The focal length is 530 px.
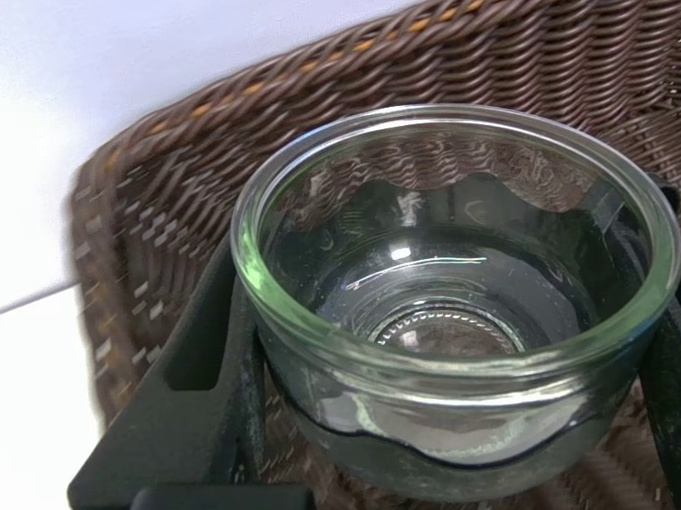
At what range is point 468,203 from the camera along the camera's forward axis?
130 millimetres

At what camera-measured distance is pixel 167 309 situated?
193mm

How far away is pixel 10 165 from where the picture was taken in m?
0.205

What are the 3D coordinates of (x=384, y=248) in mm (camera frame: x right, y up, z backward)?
(12, 2, -136)

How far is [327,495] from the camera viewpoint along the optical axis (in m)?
0.222

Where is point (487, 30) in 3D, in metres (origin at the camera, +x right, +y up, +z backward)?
(0.051, 0.079, -0.179)

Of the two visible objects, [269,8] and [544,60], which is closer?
[269,8]

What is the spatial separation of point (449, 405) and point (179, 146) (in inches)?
5.81

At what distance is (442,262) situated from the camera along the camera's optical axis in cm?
13.5

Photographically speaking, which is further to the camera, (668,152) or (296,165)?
(668,152)

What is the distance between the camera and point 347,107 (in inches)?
7.70

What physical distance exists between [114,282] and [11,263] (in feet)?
0.404

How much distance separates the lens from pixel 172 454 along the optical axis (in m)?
0.073

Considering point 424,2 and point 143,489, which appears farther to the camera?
point 424,2

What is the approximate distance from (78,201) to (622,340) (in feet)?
0.568

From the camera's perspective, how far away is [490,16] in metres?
0.172

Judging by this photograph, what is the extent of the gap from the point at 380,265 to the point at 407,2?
10.1cm

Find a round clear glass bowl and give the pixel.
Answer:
(454, 439)
